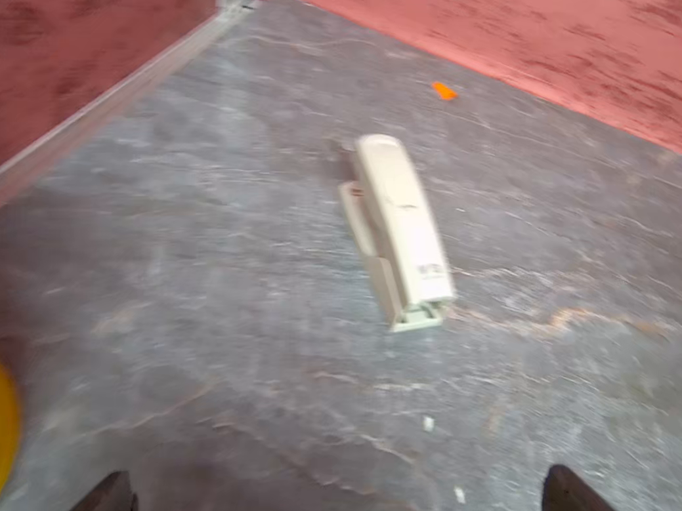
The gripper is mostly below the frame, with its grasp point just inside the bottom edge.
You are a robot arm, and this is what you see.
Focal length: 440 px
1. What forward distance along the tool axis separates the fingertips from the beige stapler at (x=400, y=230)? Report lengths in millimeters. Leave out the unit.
140
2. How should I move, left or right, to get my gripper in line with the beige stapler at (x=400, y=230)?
right
